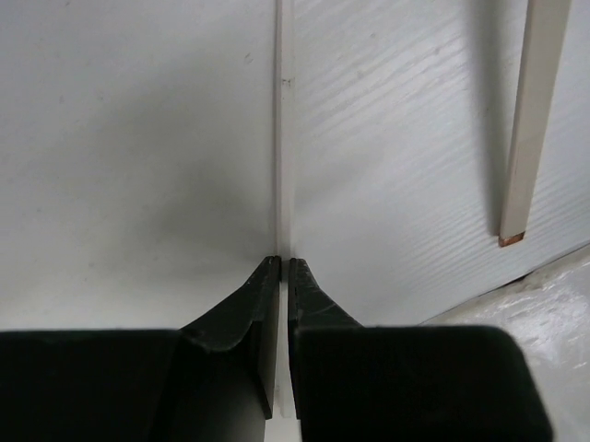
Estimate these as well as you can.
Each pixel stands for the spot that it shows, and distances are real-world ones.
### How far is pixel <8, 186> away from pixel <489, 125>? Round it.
roughly 0.17 meters

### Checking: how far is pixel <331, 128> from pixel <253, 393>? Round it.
They're about 0.09 meters apart.

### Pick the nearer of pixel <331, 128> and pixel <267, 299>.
pixel <267, 299>

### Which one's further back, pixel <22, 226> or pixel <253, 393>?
Pixel <22, 226>, I'd say.

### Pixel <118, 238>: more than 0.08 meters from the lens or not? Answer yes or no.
yes

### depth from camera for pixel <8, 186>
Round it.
Depth: 0.12 meters.

